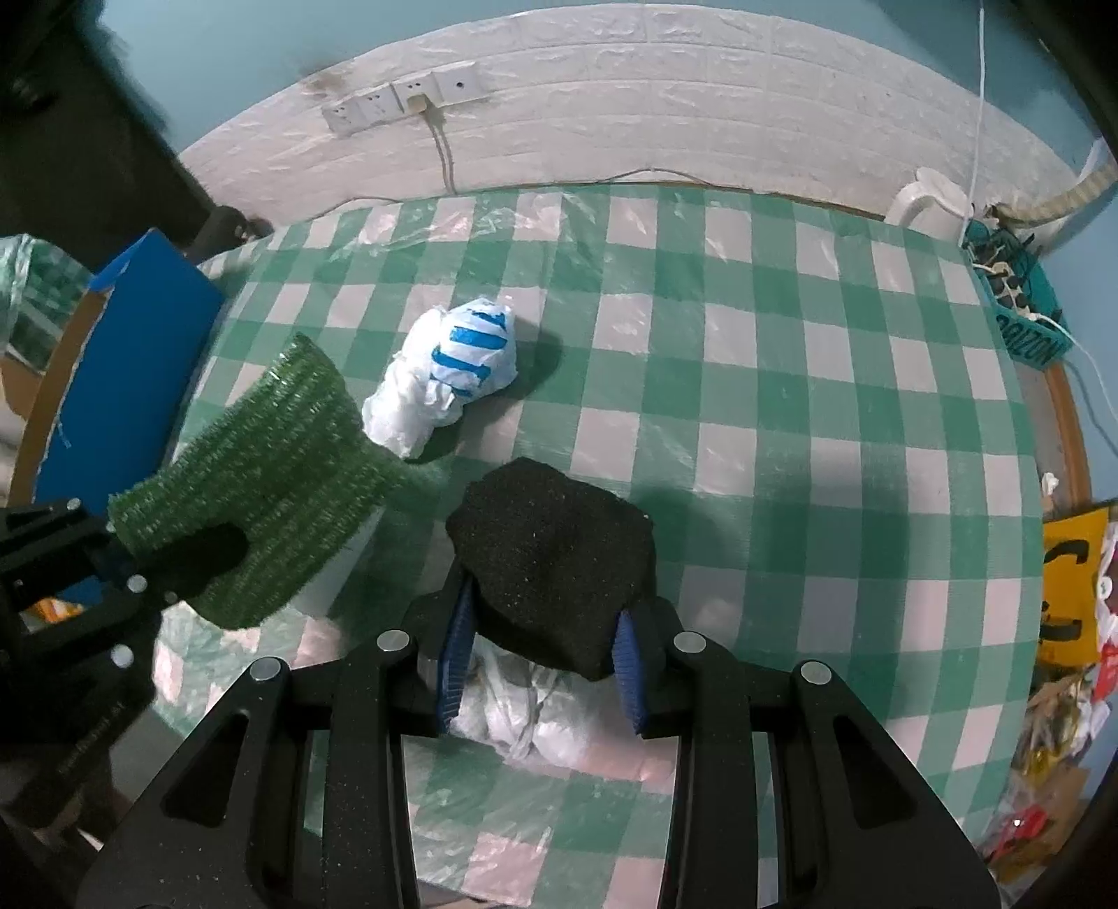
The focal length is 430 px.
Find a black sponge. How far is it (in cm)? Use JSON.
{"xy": [557, 554], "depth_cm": 10.1}
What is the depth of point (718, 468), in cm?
19.4
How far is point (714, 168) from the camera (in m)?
0.639
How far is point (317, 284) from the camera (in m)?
0.269
